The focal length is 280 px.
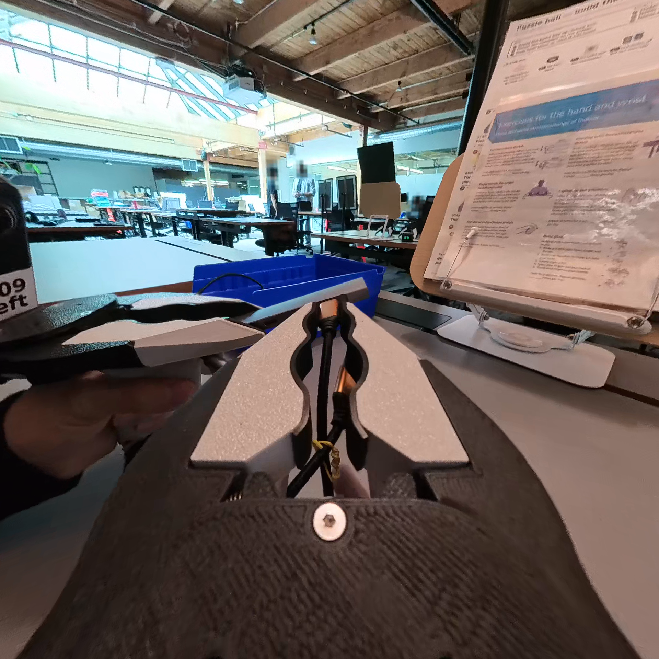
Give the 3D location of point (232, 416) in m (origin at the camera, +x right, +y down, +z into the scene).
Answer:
(-0.026, 0.023, 0.074)

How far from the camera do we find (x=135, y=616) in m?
0.04

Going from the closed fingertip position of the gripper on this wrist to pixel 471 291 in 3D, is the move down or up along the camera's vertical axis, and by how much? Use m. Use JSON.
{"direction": "up", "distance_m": 0.036}

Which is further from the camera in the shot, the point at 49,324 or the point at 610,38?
the point at 610,38

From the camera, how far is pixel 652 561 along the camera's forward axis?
6.93 inches

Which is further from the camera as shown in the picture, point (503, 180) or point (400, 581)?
point (503, 180)

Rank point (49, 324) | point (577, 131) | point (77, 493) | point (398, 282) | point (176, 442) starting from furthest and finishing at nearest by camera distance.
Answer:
point (398, 282) → point (577, 131) → point (77, 493) → point (49, 324) → point (176, 442)

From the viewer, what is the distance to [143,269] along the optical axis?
2.645ft

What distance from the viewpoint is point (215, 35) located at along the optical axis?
3.95m

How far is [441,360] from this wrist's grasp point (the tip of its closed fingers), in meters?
0.31

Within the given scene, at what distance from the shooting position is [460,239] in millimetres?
409

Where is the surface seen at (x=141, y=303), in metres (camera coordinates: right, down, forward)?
(-0.132, -0.018, 0.194)

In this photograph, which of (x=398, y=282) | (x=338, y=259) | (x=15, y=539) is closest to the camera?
(x=15, y=539)

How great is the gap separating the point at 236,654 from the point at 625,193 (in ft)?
1.59

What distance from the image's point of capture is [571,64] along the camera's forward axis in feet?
1.24

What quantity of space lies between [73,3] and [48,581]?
5.82 m

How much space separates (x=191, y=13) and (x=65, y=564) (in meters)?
6.36

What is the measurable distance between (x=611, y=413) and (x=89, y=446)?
485mm

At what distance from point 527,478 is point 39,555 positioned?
0.889 feet

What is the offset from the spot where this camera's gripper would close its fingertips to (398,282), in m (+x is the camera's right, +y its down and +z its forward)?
(0.964, -0.643, 3.700)

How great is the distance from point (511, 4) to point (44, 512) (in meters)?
6.14

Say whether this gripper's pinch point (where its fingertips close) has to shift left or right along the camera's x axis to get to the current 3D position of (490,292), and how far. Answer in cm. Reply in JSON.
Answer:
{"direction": "right", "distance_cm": 20.8}

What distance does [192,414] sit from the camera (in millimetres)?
74

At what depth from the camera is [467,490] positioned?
2.28 inches

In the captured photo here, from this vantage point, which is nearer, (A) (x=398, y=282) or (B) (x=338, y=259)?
(B) (x=338, y=259)

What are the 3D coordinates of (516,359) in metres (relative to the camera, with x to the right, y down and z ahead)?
(0.274, 0.044, 0.407)

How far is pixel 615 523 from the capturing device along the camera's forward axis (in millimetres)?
197
